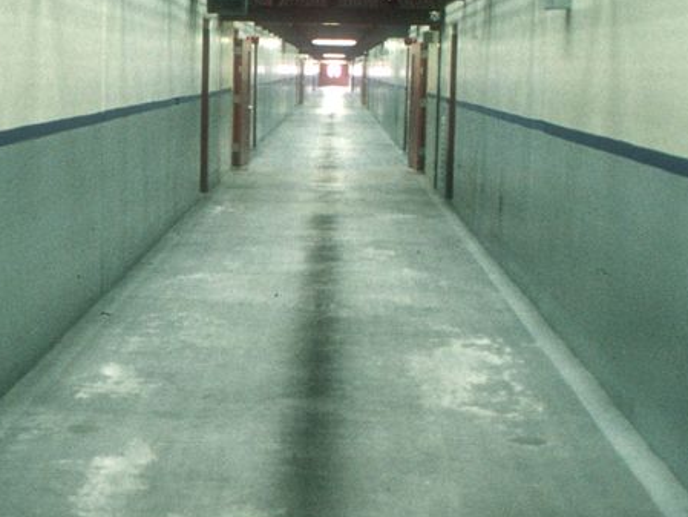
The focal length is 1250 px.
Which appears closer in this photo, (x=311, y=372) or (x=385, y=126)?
(x=311, y=372)

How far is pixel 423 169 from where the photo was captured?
2055cm

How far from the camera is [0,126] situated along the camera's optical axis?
21.3ft

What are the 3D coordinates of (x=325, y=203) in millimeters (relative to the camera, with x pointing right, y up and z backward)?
(-240, 699, -15971)

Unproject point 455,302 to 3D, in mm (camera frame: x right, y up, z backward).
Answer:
(838, -336, -9482)

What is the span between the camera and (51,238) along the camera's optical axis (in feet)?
25.2

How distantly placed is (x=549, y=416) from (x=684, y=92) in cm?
180

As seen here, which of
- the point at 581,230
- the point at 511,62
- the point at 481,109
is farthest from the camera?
the point at 481,109

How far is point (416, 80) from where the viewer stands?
2228 cm

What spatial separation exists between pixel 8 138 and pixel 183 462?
7.08 feet

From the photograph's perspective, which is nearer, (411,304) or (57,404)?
(57,404)

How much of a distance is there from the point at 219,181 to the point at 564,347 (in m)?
11.0

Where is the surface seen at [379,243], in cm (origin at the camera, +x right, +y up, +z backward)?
(35, 15, -1252)

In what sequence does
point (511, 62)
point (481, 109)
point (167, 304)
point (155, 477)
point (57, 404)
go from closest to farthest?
point (155, 477), point (57, 404), point (167, 304), point (511, 62), point (481, 109)

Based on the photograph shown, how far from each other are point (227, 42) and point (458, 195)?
247 inches

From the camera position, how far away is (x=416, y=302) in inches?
370

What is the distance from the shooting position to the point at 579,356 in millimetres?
7726

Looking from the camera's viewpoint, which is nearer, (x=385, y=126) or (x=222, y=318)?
(x=222, y=318)

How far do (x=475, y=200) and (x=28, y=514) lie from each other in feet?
29.4

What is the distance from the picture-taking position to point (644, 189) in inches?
247

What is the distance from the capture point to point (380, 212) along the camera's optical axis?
15151 mm

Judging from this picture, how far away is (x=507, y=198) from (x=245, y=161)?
37.6 ft

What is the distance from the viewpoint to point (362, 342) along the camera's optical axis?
7.99 m
